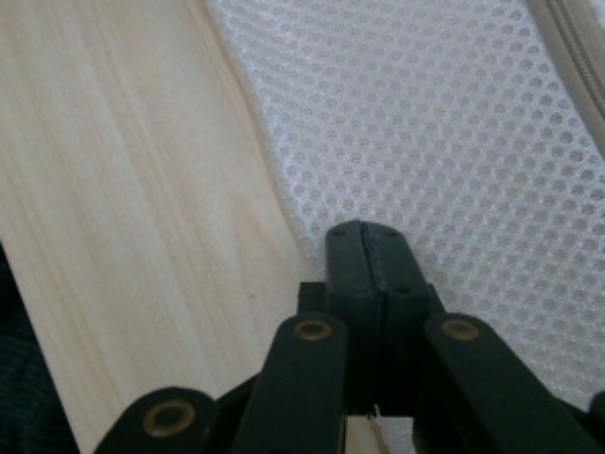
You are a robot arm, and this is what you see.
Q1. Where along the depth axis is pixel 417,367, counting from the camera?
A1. 6.7 centimeters

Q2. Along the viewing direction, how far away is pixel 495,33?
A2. 11.0 centimeters

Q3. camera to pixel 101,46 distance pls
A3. 13.0 centimeters

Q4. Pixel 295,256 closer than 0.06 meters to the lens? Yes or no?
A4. no

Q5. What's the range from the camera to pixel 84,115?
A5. 12.9 centimeters

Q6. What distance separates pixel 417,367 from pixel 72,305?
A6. 10.0 centimeters

